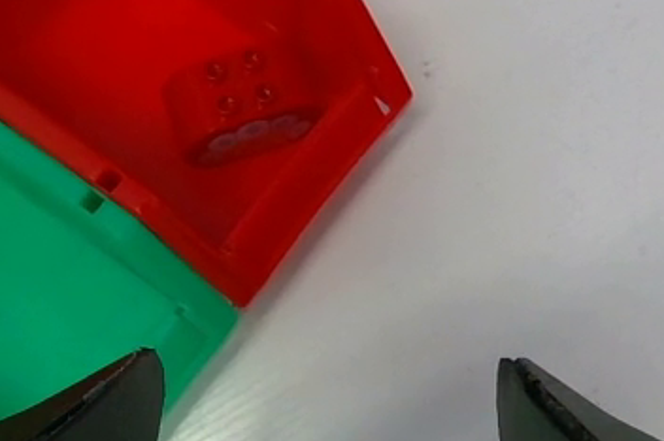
<question>To push the red plastic bin at [159, 36] off the farther of the photo's left and right edges, which side of it do I poke, right or left?</question>
<answer>left</answer>
<question>Suppose the image is mirrored so that its left and right trade places. Is the red plastic bin at [159, 36] then on the left or right side?</question>
<answer>right</answer>
